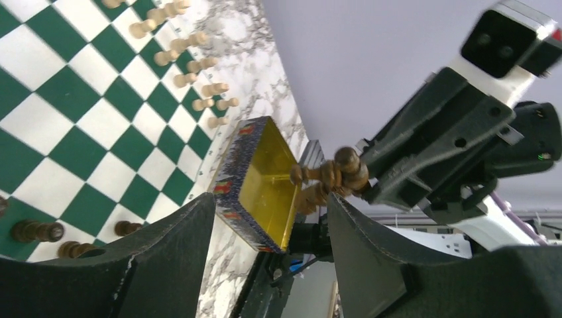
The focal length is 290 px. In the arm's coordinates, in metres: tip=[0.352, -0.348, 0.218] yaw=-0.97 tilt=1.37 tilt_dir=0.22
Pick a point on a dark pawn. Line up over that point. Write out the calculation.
Dark pawn: at (30, 231)
Where the gripper would land: (61, 214)
Gap right in the picture ≈ -0.025 m
Gap up in the picture ≈ -0.014 m
Picture right, in the arm's axes = (cos(yaw), sin(yaw)) = (cos(-0.97), sin(-0.97)) = (0.565, -0.825)
Picture up, in the arm's axes = (-sin(yaw), cos(yaw)) = (0.825, 0.565)
Move = gap right × picture right + gap up × picture up = -0.025 × (0.565, -0.825) + (-0.014) × (0.825, 0.565) = (-0.026, 0.013) m
Goal = tip + move = (0.352, -0.348) + (-0.026, 0.013) = (0.326, -0.335) m
Distance to move = √((-0.026)² + 0.013²) = 0.029 m
Lined up before the move (within 0.02 m)? 0.029 ≥ 0.02, so no
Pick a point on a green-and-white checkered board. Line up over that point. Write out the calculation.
Green-and-white checkered board: at (106, 136)
Where the gripper would land: (61, 214)
Gap right in the picture ≈ 0.023 m
Gap up in the picture ≈ 0.078 m
Picture right, in the arm's axes = (cos(yaw), sin(yaw)) = (cos(-0.97), sin(-0.97)) = (0.565, -0.825)
Picture up, in the arm's axes = (-sin(yaw), cos(yaw)) = (0.825, 0.565)
Move = gap right × picture right + gap up × picture up = 0.023 × (0.565, -0.825) + 0.078 × (0.825, 0.565) = (0.077, 0.025) m
Goal = tip + move = (0.352, -0.348) + (0.077, 0.025) = (0.429, -0.323) m
Distance to move = √(0.077² + 0.025²) = 0.081 m
Lined up before the move (within 0.02 m)? 0.081 ≥ 0.02, so no
